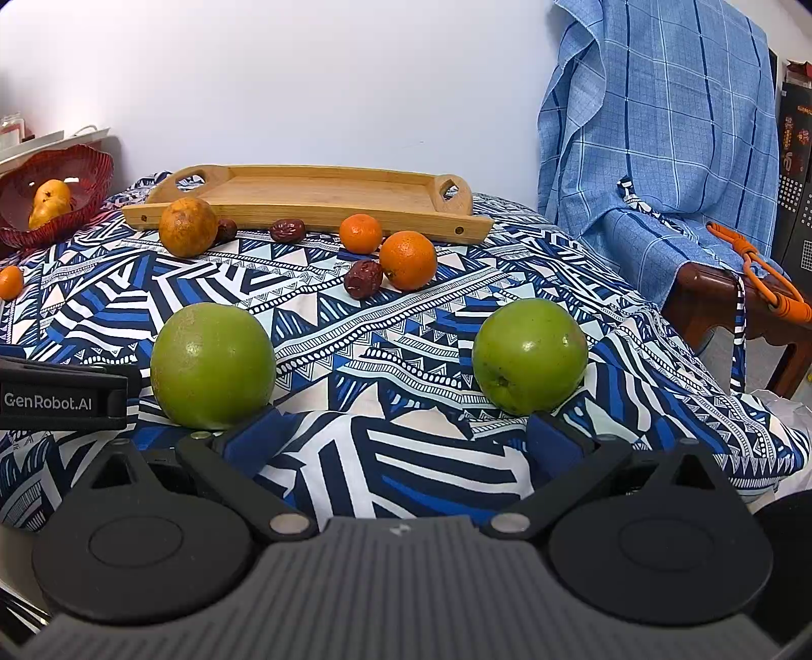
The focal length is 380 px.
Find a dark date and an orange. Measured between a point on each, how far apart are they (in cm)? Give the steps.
Dark date: at (362, 280), depth ≈ 23.7 cm
Orange: at (407, 257), depth ≈ 24.4 cm
Gap across the image ≈ 3.3 cm
Depth gap = 24.4 − 23.7 = 0.7 cm
Distance = √(gap across the image² + depth gap²) = √(3.3² + 0.7²) = 3.4 cm
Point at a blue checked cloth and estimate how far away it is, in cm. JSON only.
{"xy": [661, 95], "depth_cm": 51.3}
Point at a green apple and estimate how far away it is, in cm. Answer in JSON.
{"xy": [528, 358], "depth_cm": 16.0}
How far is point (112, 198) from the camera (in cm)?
51.8
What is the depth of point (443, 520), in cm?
5.8
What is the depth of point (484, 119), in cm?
66.2
